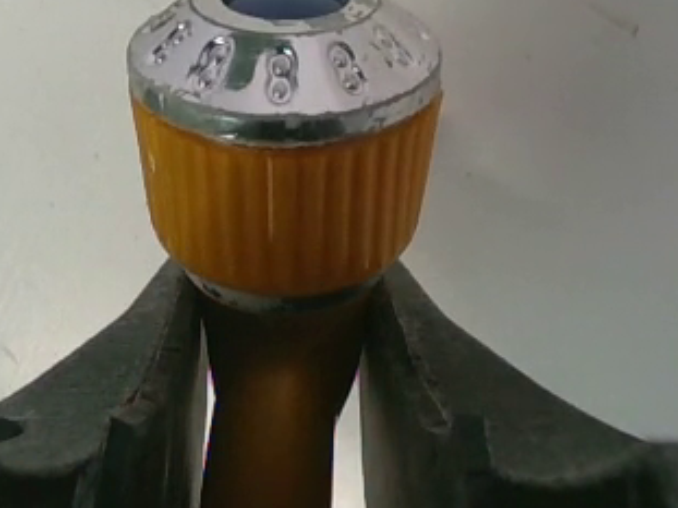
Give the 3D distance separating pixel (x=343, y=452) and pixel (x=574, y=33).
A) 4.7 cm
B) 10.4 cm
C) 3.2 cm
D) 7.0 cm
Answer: B) 10.4 cm
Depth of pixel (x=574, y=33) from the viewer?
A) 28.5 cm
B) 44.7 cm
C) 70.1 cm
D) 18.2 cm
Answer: D) 18.2 cm
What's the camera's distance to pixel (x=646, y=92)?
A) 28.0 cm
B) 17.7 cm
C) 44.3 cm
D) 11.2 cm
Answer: B) 17.7 cm
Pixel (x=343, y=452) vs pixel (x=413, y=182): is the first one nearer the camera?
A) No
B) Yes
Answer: A) No
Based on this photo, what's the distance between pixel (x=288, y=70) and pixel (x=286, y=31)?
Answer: 0.5 cm
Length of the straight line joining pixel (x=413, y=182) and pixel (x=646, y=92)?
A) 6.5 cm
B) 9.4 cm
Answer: B) 9.4 cm
